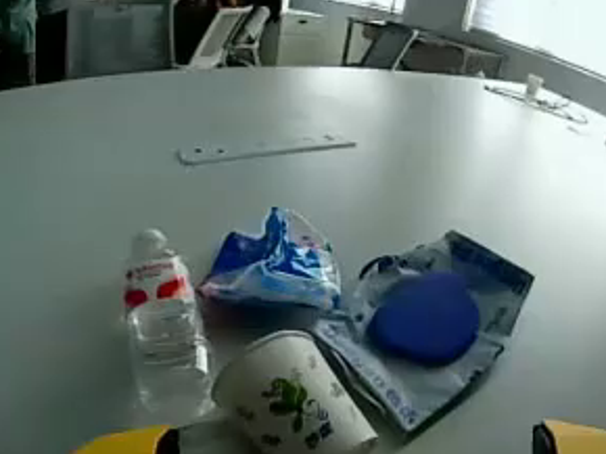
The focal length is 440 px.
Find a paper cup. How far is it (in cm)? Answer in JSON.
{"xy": [297, 409], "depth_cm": 21.9}
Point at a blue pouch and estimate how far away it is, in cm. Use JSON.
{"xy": [425, 327], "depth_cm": 34.3}
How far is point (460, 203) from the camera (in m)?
0.606
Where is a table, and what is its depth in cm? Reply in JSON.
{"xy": [53, 178], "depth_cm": 47.4}
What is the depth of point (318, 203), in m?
0.533
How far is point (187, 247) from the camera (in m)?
0.410
